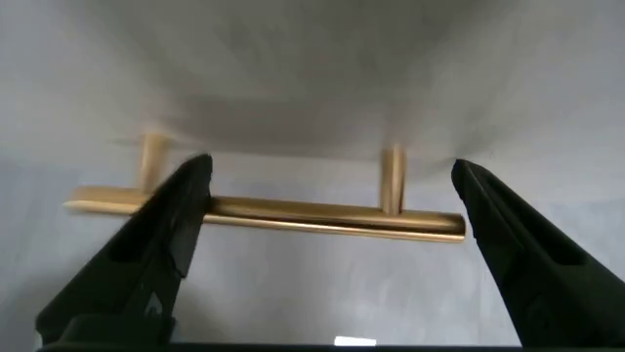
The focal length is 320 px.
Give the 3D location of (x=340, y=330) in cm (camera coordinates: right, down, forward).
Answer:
(4.8, 25.1, 51.6)

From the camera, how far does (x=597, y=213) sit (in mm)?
527

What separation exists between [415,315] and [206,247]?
36.6cm

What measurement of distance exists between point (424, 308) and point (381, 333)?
3.18 inches

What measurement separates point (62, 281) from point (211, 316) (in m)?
0.275

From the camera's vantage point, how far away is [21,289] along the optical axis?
0.554 m

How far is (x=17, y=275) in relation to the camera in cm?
56.0

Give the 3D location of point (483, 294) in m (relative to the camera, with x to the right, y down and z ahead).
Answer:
(0.281, 0.194, 0.514)

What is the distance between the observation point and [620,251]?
1.694 feet

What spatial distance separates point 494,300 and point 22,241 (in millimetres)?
823

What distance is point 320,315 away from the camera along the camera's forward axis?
1.710ft

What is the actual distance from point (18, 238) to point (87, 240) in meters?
0.131

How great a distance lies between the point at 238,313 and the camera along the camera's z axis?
1.735 feet

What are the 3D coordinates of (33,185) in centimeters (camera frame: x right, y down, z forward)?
(-51.5, 1.9, 58.8)

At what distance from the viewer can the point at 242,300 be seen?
532 millimetres

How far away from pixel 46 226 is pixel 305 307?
489 millimetres

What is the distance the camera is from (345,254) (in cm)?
53.5

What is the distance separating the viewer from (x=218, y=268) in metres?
0.543
